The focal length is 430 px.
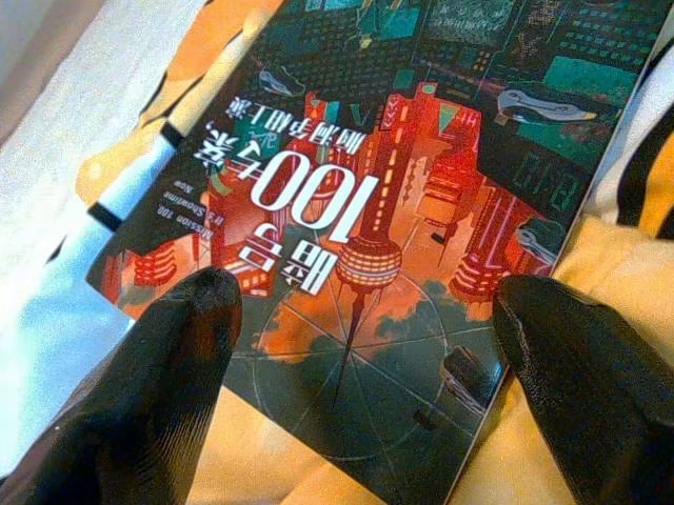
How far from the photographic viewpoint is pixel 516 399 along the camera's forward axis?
3.89 inches

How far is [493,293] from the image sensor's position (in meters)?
0.109

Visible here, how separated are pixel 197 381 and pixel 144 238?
0.298 ft

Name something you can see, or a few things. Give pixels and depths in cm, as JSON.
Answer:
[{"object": "cover", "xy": [369, 200], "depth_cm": 13.1}]

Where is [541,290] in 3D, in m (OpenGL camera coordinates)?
(0.041, -0.009, -0.085)

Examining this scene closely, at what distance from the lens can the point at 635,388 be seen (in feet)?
0.198

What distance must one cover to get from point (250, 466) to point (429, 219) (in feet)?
0.276

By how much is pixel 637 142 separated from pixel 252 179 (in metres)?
0.116

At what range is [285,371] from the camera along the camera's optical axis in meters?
0.119

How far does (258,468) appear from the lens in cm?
11.3

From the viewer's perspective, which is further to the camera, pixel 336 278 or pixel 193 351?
pixel 336 278

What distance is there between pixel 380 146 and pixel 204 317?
0.276 feet

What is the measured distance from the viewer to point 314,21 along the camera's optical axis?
0.170 m

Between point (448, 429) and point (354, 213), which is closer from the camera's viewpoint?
point (448, 429)

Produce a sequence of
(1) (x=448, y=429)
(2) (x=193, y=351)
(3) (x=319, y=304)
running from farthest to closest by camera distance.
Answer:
(3) (x=319, y=304)
(1) (x=448, y=429)
(2) (x=193, y=351)

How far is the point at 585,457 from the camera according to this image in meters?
0.070

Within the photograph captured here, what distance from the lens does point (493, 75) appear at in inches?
5.28

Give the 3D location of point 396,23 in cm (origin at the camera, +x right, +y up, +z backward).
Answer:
(2.2, 8.2, -15.7)
